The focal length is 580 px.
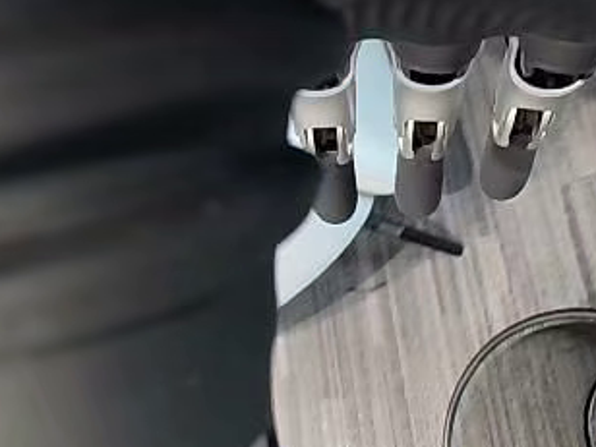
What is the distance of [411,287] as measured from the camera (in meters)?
0.788

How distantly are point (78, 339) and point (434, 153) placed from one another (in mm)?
114

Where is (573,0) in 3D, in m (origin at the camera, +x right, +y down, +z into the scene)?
(0.033, -0.026, 0.066)

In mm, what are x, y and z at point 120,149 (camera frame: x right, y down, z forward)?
(-14, -6, 51)

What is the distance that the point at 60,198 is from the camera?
5.2 centimetres

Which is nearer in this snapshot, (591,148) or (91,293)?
(91,293)

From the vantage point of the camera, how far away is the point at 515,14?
6.8 cm

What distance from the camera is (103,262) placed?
55mm

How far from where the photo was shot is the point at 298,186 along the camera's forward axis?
6.4 centimetres

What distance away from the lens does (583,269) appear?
60.1cm

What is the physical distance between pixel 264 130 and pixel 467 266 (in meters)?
0.702

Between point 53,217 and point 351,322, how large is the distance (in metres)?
0.833

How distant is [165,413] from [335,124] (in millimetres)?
85

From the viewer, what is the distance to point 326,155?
0.457 ft

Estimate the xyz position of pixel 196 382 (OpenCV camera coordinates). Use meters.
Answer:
(-0.010, 0.017, 0.063)

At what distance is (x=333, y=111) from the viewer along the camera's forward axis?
13.0 cm

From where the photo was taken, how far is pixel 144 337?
59mm

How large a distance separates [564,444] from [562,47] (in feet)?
1.984

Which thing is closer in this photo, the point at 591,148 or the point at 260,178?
the point at 260,178
